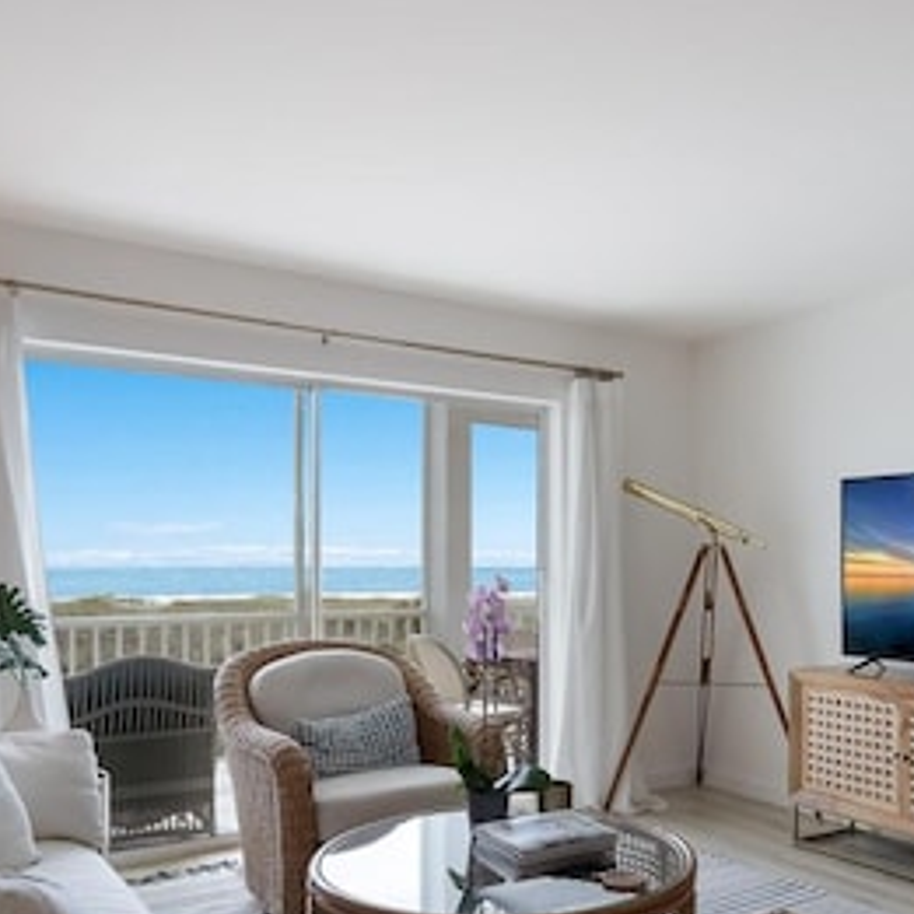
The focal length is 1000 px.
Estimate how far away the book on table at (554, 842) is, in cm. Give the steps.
Edges: (472, 849), (618, 841)
True span ≈ 35.2 cm
Apparent span = √((618 − 472)² + (849 − 841)²) = 146 px
Depth = focal length × true span ÷ apparent span = 1000 × 35.2 ÷ 146 = 241.1 cm
